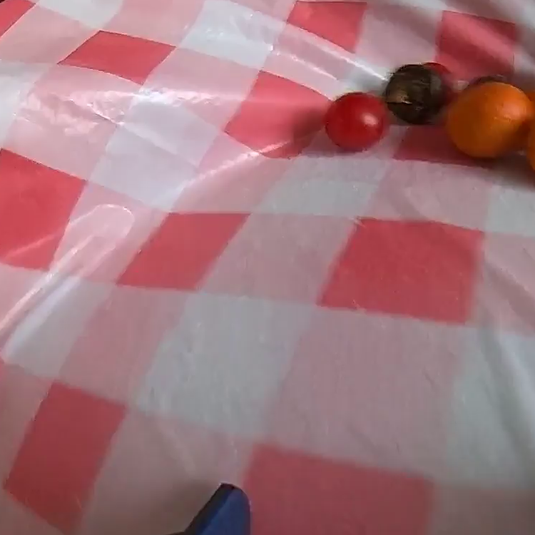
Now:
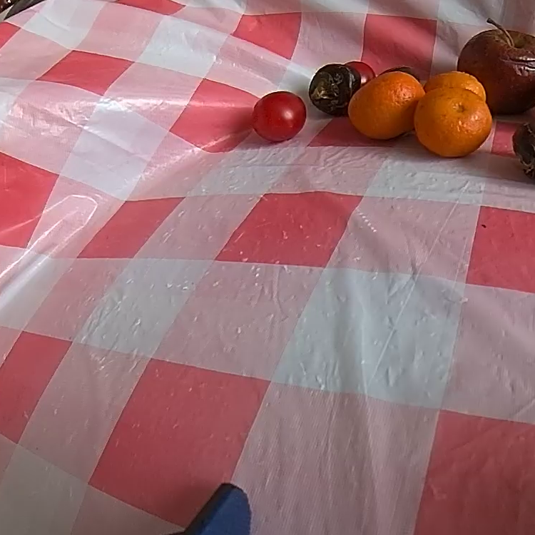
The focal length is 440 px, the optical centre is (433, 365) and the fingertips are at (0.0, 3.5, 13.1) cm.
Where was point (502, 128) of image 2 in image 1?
out of view
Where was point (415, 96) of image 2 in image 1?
[526, 115]
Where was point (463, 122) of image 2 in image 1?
out of view
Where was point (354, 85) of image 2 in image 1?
[441, 92]
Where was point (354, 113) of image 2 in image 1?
[455, 127]
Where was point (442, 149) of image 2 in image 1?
out of view
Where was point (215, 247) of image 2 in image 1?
[313, 288]
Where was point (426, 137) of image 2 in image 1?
out of view
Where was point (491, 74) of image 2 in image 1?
out of view
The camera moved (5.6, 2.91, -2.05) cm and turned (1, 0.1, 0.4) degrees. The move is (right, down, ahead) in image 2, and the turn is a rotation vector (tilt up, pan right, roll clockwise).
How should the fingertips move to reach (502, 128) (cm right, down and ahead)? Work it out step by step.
Same point in image 1: out of view, so can't triangulate
Depth by eye ≈ 25.5 cm
Right of the camera ≈ 4.5 cm
Down from the camera ≈ -15.5 cm
Offset = (right, down, depth) - fingertips = (4.5, -15.5, 25.5) - (0.0, 3.5, 13.1) = (4.5, -19.0, 12.4) cm
Would the fingertips close on that exact spot? no
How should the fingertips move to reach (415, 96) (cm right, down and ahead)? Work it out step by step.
Same point in image 1: (526, 115)
Lens distortion: too large to triangulate
Depth by eye ≈ 21.5 cm
Right of the camera ≈ -1.0 cm
Down from the camera ≈ -15.2 cm
Offset = (right, down, depth) - fingertips = (-1.0, -15.2, 21.5) - (0.0, 3.5, 13.1) = (-1.0, -18.7, 8.4) cm
Would the fingertips close on that exact spot? no
